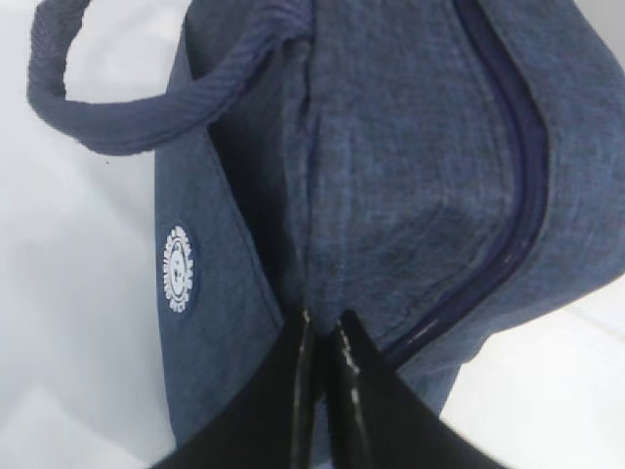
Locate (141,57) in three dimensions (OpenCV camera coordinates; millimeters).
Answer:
(-126, -118, 354)

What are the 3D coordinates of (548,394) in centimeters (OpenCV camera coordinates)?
(13.6, 10.2, 28.1)

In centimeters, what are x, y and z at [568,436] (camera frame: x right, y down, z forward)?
(14.2, 12.0, 26.8)

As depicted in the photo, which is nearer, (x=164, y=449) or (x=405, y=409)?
(x=405, y=409)

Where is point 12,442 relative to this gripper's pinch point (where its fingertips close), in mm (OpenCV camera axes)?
(-123, 54, 72)

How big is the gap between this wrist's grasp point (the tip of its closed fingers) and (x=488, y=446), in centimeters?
18.2

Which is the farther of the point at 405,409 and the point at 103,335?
the point at 103,335

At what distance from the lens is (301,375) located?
0.285 feet

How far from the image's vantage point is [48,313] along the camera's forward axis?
0.227 meters

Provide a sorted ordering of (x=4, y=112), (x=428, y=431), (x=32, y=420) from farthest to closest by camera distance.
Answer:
(x=4, y=112) > (x=32, y=420) > (x=428, y=431)

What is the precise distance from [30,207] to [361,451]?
0.828 feet

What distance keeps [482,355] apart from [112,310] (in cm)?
20.7

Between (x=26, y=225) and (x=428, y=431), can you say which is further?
(x=26, y=225)

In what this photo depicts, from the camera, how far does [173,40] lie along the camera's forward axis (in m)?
0.374

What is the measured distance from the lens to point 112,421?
0.208 m

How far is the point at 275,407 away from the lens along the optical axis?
0.075 m

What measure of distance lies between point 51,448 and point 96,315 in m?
0.060

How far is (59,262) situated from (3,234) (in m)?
0.032

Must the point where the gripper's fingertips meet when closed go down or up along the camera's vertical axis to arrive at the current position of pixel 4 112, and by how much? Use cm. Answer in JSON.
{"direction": "up", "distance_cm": 9.9}

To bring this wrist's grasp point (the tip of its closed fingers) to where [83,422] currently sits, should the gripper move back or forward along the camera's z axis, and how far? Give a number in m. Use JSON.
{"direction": "forward", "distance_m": 0.084}

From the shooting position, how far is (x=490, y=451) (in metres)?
0.253

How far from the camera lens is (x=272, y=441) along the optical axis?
0.066m

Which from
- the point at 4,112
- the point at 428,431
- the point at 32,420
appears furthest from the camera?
the point at 4,112

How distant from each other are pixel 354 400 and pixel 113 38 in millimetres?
357

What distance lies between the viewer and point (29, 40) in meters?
0.336

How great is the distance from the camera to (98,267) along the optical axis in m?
0.248

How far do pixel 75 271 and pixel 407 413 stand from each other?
0.216 m
